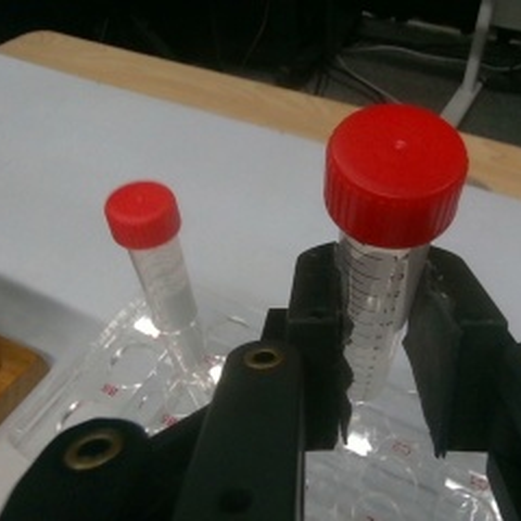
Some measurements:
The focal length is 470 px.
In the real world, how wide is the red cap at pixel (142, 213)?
2.0 cm.
